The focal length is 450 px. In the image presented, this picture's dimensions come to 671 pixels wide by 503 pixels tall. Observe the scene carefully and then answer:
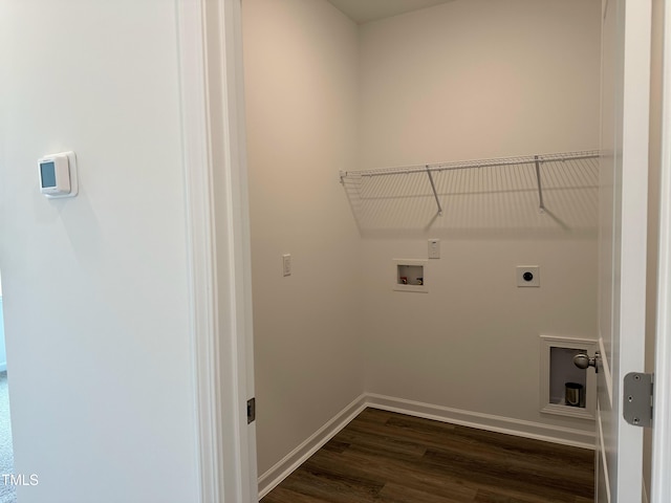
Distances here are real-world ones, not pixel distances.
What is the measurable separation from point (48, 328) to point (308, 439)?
176 cm

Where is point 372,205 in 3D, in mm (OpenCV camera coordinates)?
(267, -327, 3248)

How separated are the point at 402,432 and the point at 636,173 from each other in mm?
2612

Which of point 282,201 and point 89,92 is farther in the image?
point 282,201

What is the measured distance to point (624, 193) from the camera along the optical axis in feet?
2.45

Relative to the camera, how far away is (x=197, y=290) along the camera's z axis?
1025 millimetres

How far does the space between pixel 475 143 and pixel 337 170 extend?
35.5 inches

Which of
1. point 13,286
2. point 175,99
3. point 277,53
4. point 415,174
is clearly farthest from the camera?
point 415,174

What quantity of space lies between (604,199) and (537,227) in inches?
64.3

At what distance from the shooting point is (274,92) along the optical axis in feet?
7.84

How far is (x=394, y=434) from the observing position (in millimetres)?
2959

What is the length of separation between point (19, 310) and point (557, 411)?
2842mm

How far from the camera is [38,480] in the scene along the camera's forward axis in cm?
152

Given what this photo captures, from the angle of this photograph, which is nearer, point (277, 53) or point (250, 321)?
point (250, 321)

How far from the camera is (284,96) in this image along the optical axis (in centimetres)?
248

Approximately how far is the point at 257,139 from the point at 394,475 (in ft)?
6.39

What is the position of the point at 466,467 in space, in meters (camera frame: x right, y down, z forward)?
(0.73, 1.22, 2.55)

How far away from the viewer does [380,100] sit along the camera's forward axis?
318 cm

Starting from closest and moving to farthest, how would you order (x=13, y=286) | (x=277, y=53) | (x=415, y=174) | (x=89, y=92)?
(x=89, y=92) → (x=13, y=286) → (x=277, y=53) → (x=415, y=174)

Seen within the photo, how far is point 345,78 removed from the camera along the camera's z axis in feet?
10.1

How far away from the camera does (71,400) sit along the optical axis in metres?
1.38

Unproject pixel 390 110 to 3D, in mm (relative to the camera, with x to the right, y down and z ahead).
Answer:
(382, -978, 3146)

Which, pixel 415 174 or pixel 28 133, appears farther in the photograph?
pixel 415 174
